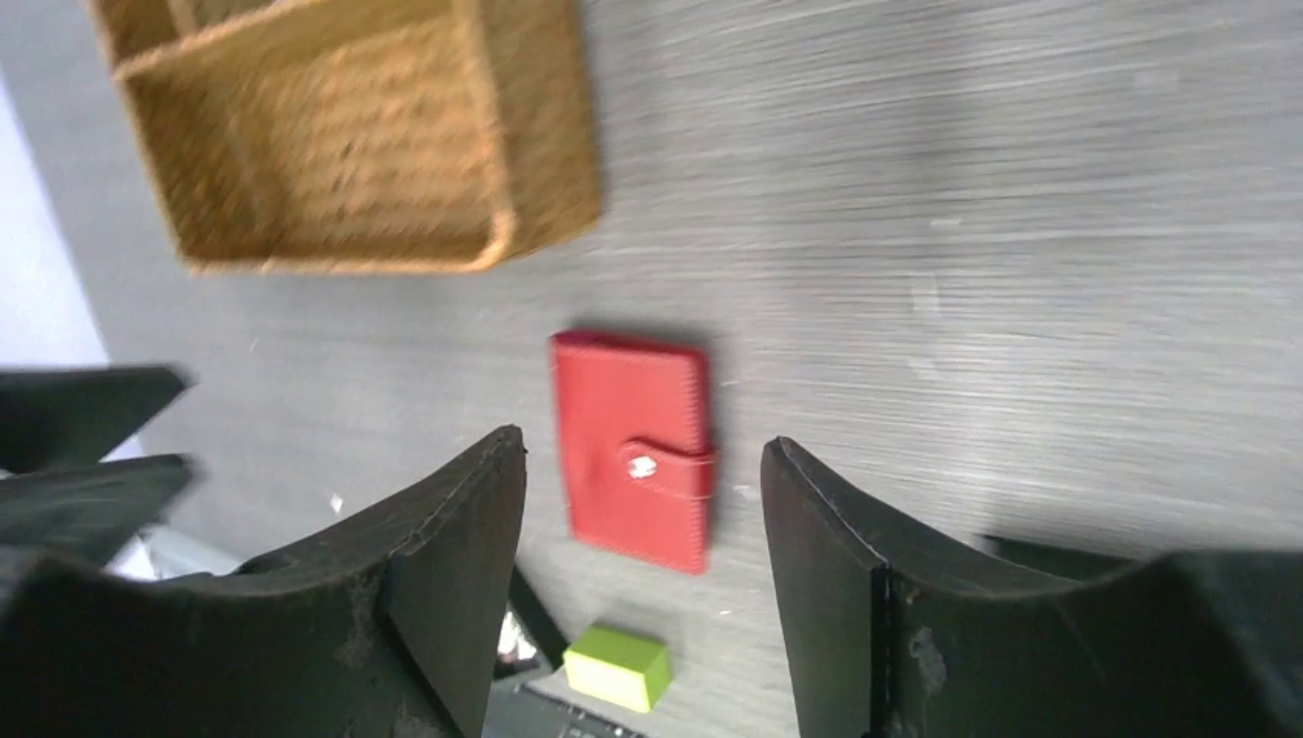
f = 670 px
Where should a robot be, left or right of the woven brown tray at pixel (364, 129), to push it away from the side edge of the picture it's nearest?

Left.

Starting a slow upward pan at the bottom of the picture, which would a viewer see before the other: the wallet or the green block at pixel (616, 661)?

The green block.

Should the robot plan a narrower path for the green block at pixel (616, 661) than for the wallet?

Yes.

If the arm's fingers were set just wide enough for the green block at pixel (616, 661), would they be too wide for the wallet?

No.

